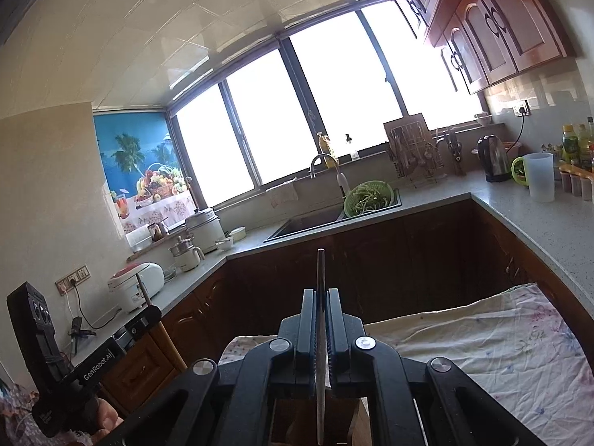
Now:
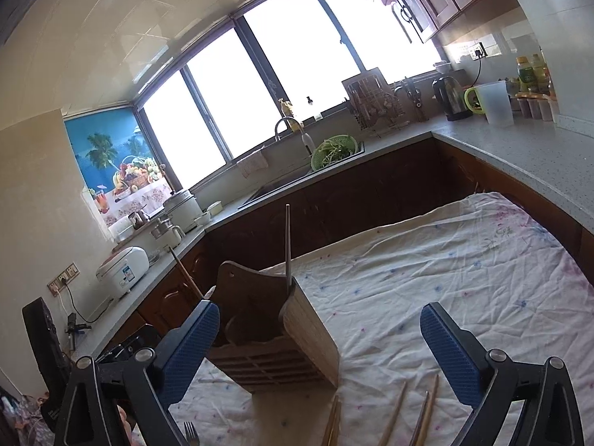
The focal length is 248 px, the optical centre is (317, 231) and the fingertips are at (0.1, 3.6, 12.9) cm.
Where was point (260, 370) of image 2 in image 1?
out of view
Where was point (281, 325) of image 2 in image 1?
[350, 443]
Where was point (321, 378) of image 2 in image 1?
out of view
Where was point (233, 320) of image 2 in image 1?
[293, 425]
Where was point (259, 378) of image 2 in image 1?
out of view
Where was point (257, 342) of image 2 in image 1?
out of view
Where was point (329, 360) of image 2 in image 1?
out of view
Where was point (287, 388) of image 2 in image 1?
out of view
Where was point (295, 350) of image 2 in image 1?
out of view
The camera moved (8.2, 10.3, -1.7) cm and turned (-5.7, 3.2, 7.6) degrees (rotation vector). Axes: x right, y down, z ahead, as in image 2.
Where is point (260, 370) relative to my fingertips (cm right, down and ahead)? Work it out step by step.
In image 1: out of view, so can't triangulate
Depth ≈ 26.3 cm
Right of the camera ≈ -6.9 cm
Down from the camera ≈ 16.8 cm
Offset = (right, down, depth) - fingertips = (-6.9, 16.8, 26.3) - (0.1, 3.6, 12.9) = (-7.0, 13.2, 13.4) cm
Between the fingers? no
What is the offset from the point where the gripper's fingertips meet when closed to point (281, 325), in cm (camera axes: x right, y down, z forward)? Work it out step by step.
In image 1: (350, 443)
Lens distortion: too large to triangulate
Depth ≈ 21.9 cm
Right of the camera ≈ -3.4 cm
Down from the camera ≈ 8.7 cm
Offset = (right, down, depth) - fingertips = (-3.4, 8.7, 21.9) - (0.1, 3.6, 12.9) = (-3.5, 5.1, 9.0) cm
Between the fingers? no
